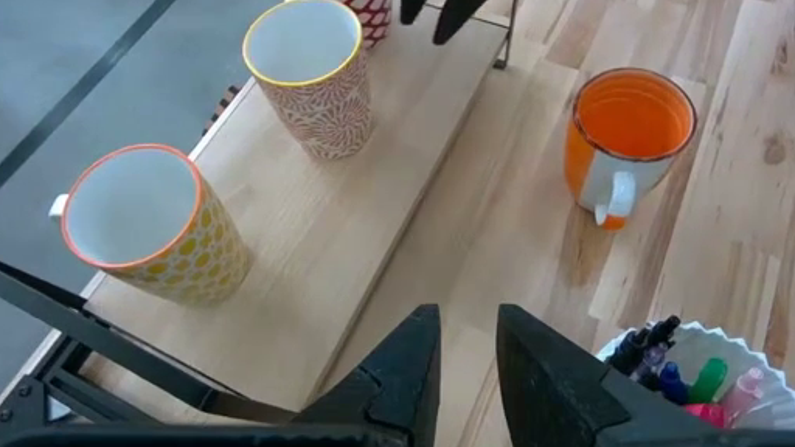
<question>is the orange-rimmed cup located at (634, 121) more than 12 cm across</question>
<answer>No</answer>
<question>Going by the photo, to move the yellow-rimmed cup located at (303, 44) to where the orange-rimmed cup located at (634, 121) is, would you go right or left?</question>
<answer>Right</answer>
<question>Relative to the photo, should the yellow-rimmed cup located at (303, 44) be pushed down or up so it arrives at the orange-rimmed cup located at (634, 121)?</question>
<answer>Down</answer>
